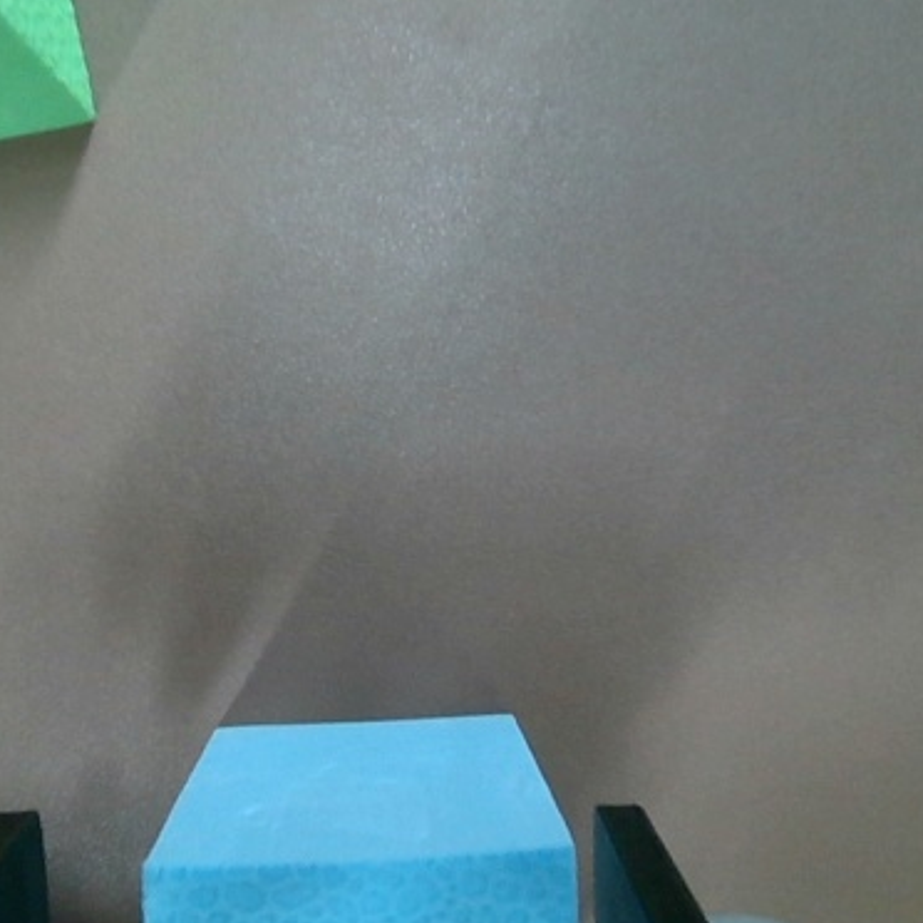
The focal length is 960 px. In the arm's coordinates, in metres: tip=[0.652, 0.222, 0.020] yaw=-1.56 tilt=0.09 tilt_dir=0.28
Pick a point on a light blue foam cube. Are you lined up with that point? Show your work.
Light blue foam cube: pixel (363, 882)
Spot straight below the gripper: (319, 827)
Offset right in the image ~ 0.009 m
Offset up in the image ~ 0.006 m (measured parallel to the ground, though from here the point appears below the landing spot)
Image right, in the arm's axes = (cos(yaw), sin(yaw)) = (cos(-1.56), sin(-1.56)) = (0.011, -1.000)
Image up, in the arm's axes = (-sin(yaw), cos(yaw)) = (1.000, 0.011)
Move = offset right * image right + offset up * image up = 0.009 * (0.011, -1.000) + 0.006 * (1.000, 0.011) = (0.006, -0.009) m
New position = tip + move = (0.652, 0.222) + (0.006, -0.009) = (0.658, 0.213) m
Distance to move = sqrt(0.006**2 + (-0.009)**2) = 0.011 m
Lined up (within 0.02 m)? 0.011 < 0.02, so yes
